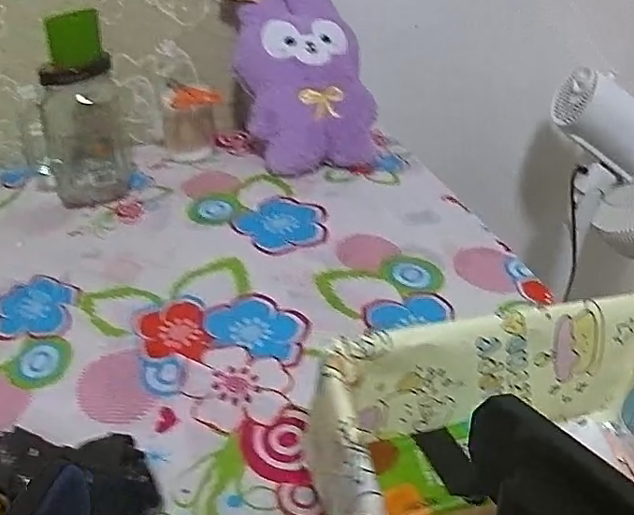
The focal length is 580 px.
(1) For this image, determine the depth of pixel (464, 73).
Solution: 754 mm
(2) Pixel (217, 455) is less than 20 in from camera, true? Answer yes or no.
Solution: yes
